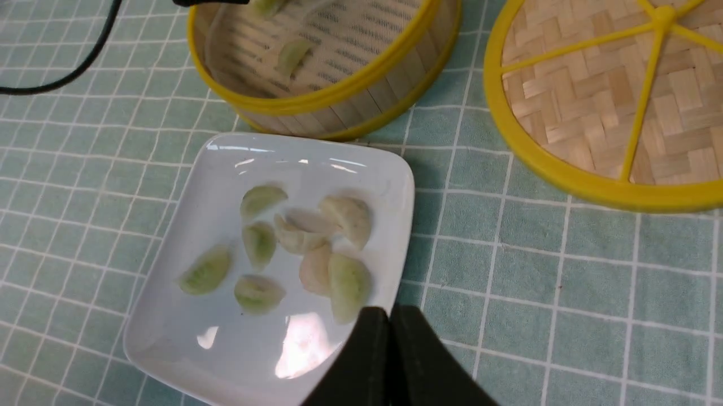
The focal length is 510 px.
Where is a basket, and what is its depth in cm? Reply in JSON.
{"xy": [367, 75], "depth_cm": 41.5}
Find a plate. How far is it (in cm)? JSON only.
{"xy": [244, 360], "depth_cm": 43.9}
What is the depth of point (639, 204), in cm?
35.5
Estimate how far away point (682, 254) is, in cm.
34.7
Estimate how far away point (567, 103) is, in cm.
39.0
